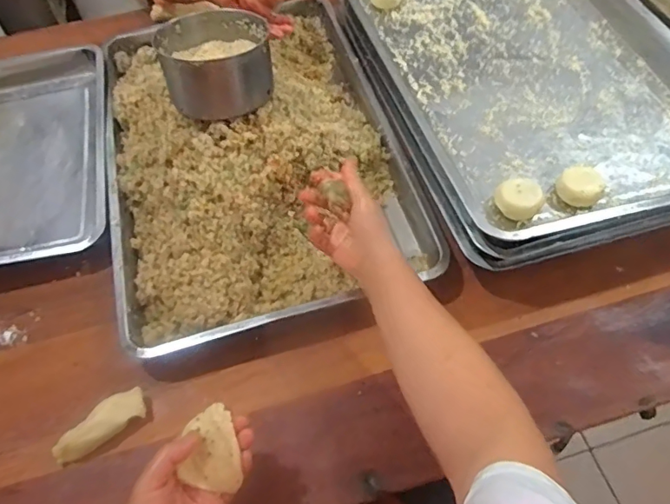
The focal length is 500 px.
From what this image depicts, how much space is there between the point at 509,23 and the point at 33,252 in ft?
2.552

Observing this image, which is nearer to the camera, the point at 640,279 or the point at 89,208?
the point at 640,279

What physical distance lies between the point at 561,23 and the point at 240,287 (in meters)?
0.649

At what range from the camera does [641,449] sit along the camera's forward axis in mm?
1178

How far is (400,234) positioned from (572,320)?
9.10 inches

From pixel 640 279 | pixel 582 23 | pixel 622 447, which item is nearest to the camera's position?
pixel 640 279

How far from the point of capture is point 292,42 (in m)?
0.869

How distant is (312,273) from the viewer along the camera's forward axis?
0.614 metres

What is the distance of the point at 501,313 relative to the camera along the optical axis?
2.004 feet

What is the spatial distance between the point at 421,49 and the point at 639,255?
1.417 feet

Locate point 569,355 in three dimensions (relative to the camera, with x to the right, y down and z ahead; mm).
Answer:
(266, 118, 570)

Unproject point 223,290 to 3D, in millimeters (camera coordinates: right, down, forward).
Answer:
(-128, 44, 575)

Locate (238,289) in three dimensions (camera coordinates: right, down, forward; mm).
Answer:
(-111, 43, 575)

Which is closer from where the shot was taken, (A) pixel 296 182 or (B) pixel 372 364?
(B) pixel 372 364

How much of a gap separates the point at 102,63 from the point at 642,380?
34.23 inches

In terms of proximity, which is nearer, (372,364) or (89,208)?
(372,364)

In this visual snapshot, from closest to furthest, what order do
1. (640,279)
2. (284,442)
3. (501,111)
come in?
(284,442), (640,279), (501,111)

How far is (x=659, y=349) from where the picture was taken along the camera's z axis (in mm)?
574

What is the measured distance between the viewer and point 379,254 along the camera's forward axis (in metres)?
0.516

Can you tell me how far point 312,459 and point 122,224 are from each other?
1.247 feet

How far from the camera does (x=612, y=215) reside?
0.547m

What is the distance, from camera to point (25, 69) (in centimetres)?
84.6

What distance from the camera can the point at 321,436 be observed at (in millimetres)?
532
